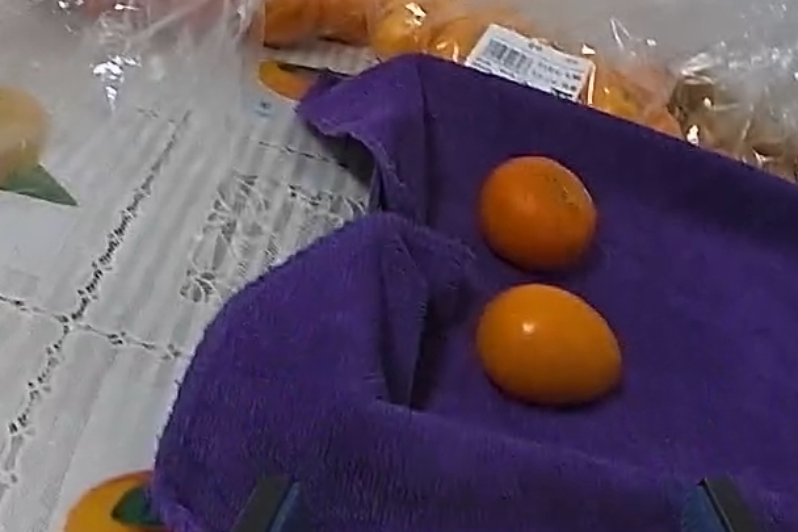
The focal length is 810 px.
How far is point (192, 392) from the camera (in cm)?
16.0
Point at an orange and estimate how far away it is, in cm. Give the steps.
Location: (536, 213)
Endpoints: (481, 186), (591, 241)
Size in the image = sqrt((591 - 481)^2 + (241 - 186)^2) = 123 px
True size: about 4.1 cm
Depth = focal length * true size / size in the image = 810 * 4.1 / 123 = 27.0 cm
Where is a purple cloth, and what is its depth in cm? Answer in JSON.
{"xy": [761, 308], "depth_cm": 32.3}
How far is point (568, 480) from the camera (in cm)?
16.4
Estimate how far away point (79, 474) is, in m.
0.16
